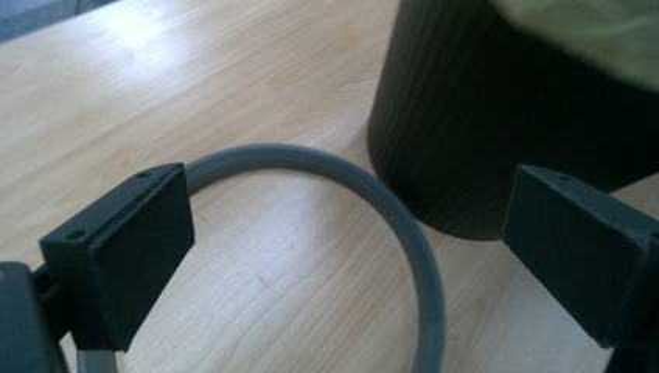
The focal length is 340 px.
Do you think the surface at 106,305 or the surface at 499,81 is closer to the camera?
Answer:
the surface at 106,305
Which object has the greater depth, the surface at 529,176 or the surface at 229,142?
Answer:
the surface at 229,142
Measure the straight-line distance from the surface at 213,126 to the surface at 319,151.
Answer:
4 inches
